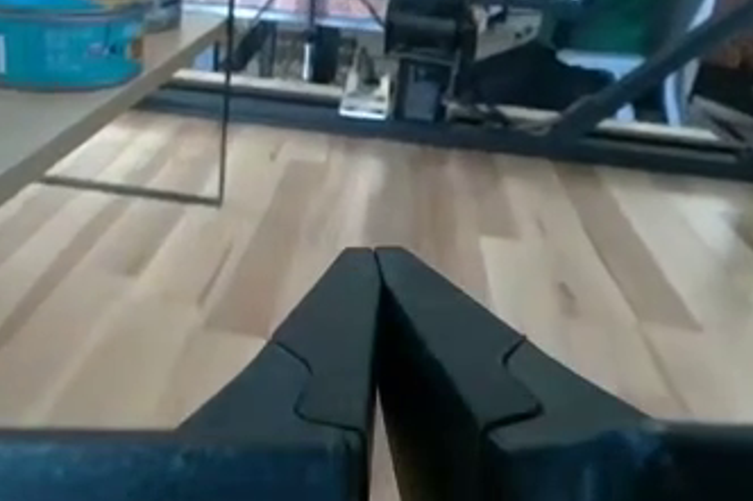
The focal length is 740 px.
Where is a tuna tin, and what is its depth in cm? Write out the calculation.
Pixel: (32, 51)
Edge pixels: (53, 16), (55, 89)
Size in the image = √((55 − 53)² + (89 − 16)²) = 73 px
Actual size ≈ 3.2 cm
Distance from the camera = focal length × actual size ÷ size in the image = 740 × 3.2 ÷ 73 = 32.4 cm
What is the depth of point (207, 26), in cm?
50.2
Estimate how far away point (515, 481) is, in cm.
5.3
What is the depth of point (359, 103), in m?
0.80
